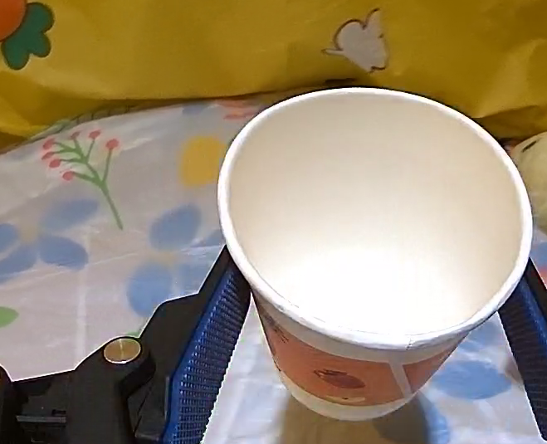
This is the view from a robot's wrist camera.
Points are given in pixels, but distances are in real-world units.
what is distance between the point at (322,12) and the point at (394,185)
26.2 cm

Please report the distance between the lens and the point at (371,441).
22.7 cm

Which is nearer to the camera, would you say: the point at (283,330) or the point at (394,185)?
the point at (283,330)

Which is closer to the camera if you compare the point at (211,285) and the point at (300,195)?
the point at (211,285)

